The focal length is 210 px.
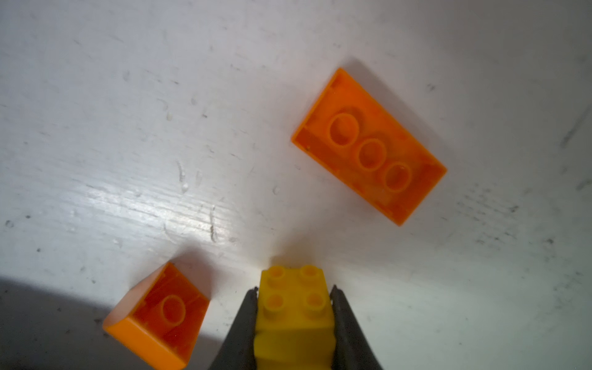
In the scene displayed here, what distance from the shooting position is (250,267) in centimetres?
11.2

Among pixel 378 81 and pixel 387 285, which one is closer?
pixel 378 81

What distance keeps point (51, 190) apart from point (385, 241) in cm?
16.1

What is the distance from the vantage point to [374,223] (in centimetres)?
11.1

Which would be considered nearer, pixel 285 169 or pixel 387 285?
pixel 285 169

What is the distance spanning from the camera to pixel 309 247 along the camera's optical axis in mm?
112

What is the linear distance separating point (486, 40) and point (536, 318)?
0.568 feet

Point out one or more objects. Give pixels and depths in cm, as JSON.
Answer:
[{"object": "square yellow brick", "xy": [294, 315], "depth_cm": 7.8}, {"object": "long orange brick", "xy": [368, 147], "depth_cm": 9.0}]

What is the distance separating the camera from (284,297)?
0.268 ft

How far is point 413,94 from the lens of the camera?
95 millimetres

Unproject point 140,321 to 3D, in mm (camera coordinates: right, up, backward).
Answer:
(-60, -51, -81)

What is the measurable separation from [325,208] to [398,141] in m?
0.045

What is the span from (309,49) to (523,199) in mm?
139

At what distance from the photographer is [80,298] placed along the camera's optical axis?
0.107 m

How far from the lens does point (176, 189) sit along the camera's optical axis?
0.097 meters

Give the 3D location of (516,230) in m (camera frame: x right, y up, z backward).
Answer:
(0.128, -0.027, -0.121)

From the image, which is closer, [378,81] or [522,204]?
[378,81]

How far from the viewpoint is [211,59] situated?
8.4 centimetres
